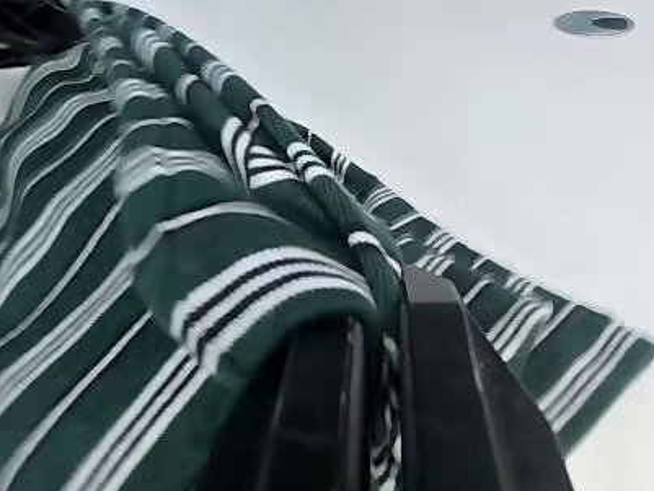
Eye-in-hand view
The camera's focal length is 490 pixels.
Q: Is point (587, 416) farther from the camera than point (547, 150)?
A: No.
Q: Give me the direct distance from point (641, 390) to point (587, 416).
A: About 2.0 centimetres.
Q: Which is the closer of the two, point (13, 273) or point (44, 106)?
A: Point (13, 273).
Q: Point (635, 100) — depth?
A: About 27.0 centimetres.
Q: Estimate the camera's range to point (641, 390).
A: About 13.9 centimetres.
